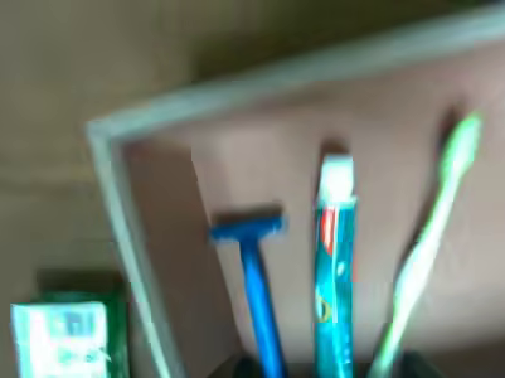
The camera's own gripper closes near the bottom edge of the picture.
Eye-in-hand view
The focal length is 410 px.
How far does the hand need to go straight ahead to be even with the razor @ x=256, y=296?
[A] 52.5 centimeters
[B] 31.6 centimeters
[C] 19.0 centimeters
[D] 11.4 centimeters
D
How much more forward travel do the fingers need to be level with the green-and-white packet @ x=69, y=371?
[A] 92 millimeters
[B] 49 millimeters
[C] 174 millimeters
A
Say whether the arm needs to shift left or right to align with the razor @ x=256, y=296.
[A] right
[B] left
B
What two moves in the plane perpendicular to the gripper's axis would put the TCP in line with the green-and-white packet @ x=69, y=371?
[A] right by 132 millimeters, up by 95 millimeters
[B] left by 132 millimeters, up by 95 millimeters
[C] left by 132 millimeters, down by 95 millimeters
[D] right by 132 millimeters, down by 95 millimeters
C
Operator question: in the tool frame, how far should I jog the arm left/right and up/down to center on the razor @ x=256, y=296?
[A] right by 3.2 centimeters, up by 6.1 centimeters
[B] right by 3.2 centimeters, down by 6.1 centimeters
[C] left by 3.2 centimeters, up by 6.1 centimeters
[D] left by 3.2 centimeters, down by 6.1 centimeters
D
